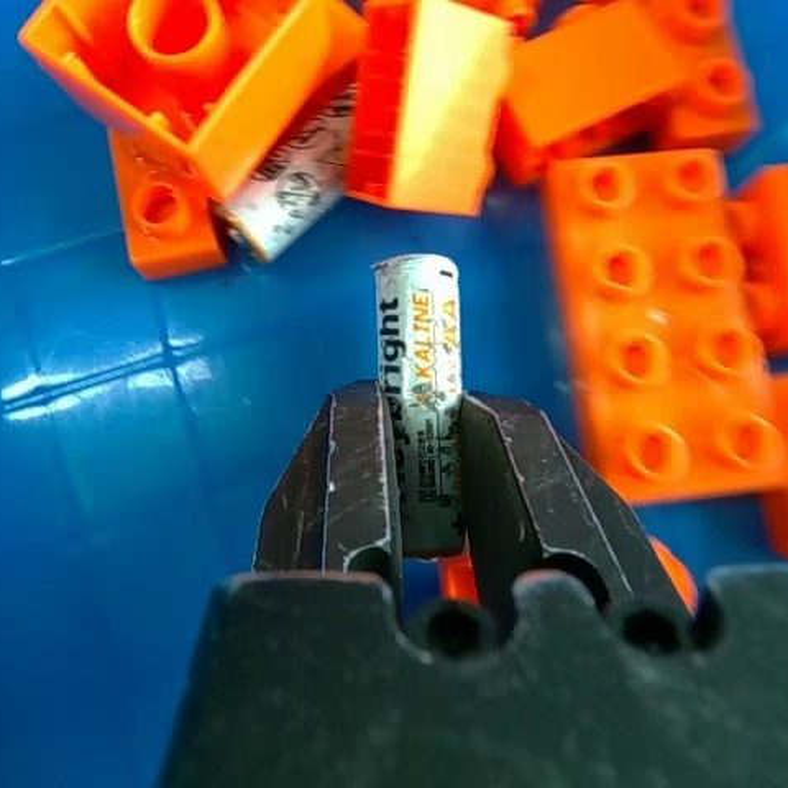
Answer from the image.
With respect to the orange brick @ x=668, y=361, is the blue bin @ x=81, y=430 on the right or the left as seen in the photo?

Left.

To place the blue bin @ x=81, y=430 at the silver battery, which direction across the image would it travel, left or right?

Right.

Would the gripper, opening to 0.019 metres, be wide enough for the orange brick @ x=668, y=361? Yes or no?

No.

